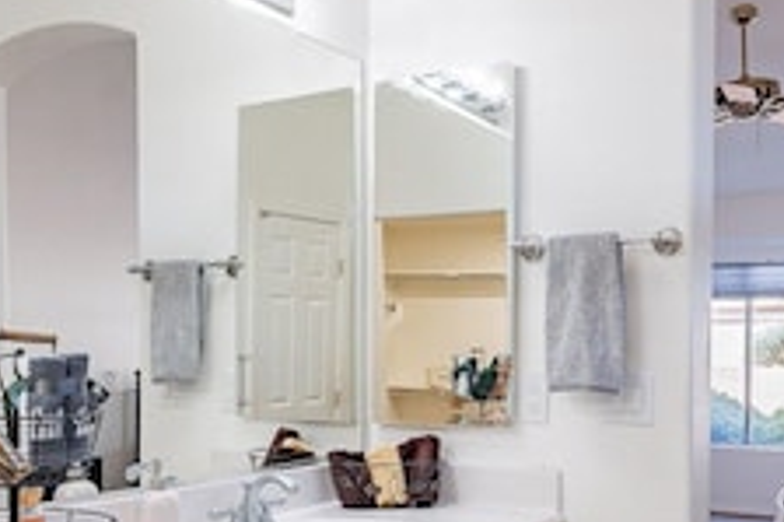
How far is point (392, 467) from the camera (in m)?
2.469
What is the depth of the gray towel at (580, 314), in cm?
227.7
